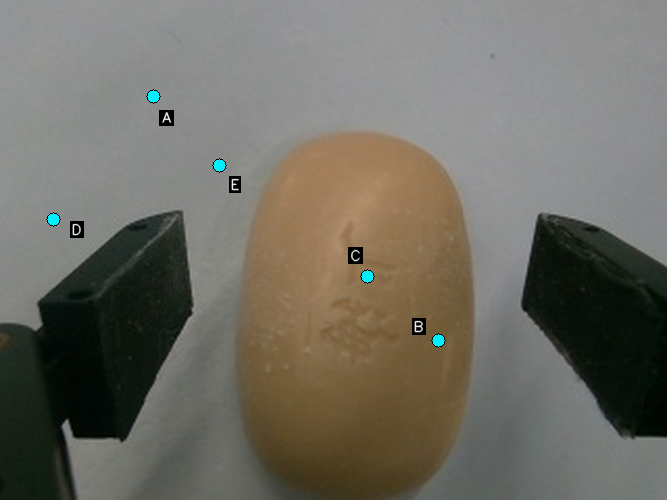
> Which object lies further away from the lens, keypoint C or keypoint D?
keypoint D
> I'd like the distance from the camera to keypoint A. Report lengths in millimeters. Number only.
144
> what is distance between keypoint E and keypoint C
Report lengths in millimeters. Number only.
64
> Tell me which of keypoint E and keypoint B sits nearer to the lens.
keypoint B
